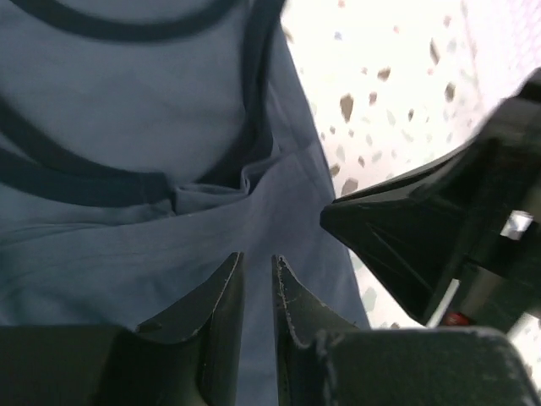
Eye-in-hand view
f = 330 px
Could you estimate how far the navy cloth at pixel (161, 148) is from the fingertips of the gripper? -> 11.8 centimeters
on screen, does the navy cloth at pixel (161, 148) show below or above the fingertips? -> above
